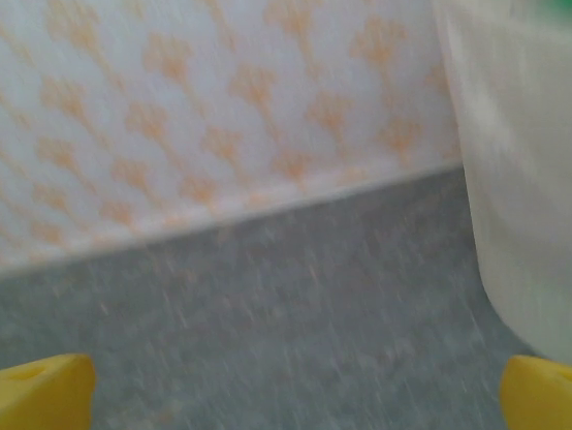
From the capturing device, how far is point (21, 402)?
70mm

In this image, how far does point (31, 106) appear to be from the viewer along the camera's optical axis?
487 millimetres

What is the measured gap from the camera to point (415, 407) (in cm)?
33.8

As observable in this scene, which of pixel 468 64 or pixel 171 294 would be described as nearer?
pixel 468 64

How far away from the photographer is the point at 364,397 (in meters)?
0.359

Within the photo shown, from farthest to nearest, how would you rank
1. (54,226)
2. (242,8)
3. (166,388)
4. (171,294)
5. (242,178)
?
1. (54,226)
2. (242,178)
3. (171,294)
4. (166,388)
5. (242,8)

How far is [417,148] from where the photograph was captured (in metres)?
0.519

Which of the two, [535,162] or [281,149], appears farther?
[281,149]

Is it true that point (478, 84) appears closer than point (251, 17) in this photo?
Yes

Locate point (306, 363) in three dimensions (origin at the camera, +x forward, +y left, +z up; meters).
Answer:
(0.400, -0.020, -0.148)

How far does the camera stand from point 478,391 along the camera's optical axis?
1.078 feet

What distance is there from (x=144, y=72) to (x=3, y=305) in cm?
46.1

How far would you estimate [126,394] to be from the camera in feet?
1.495

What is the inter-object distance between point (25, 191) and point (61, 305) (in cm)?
17.4

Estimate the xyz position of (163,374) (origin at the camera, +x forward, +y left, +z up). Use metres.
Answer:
(0.454, 0.138, -0.180)

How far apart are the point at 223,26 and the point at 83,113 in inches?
8.27

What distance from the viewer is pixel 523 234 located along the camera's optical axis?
0.547 ft

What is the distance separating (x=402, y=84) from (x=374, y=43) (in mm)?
60

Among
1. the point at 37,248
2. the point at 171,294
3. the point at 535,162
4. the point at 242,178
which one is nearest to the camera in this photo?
the point at 535,162

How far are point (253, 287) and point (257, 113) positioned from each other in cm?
20.9

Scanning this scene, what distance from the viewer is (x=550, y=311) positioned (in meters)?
0.218

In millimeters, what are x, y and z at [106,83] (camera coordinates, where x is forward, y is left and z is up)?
(462, 202, 149)

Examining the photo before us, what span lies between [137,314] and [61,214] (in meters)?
0.229
